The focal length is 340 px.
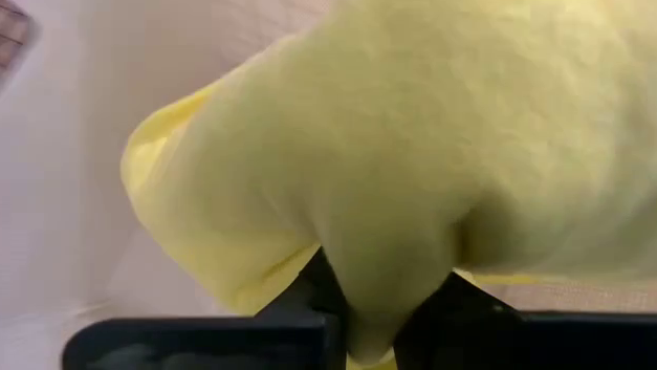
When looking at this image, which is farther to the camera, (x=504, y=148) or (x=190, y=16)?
(x=190, y=16)

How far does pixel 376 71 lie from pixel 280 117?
2.5cm

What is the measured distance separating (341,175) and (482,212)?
0.031 meters

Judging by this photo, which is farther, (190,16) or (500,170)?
(190,16)

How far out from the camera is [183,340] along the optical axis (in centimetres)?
3.6

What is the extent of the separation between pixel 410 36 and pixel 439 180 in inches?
1.28

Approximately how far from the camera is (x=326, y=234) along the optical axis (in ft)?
0.257

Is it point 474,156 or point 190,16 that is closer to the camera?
point 474,156

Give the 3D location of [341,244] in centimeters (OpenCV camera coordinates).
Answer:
(0.3, 1.3, 7.5)

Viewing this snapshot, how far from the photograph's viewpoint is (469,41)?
0.073 meters

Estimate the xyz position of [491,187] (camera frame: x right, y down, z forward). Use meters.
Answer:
(0.034, 0.000, 0.069)

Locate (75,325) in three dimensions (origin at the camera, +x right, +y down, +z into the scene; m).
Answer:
(-0.184, 0.102, 0.250)

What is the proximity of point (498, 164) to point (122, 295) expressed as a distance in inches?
12.28

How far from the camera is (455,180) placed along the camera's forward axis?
0.069 meters

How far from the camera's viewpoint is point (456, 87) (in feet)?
0.236

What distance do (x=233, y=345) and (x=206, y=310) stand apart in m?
0.299

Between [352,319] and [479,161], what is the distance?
0.043 meters

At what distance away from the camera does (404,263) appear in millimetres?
71

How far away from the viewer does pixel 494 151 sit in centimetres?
7.0

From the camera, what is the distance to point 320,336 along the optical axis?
35 mm

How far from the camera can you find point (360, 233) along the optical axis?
2.87 inches
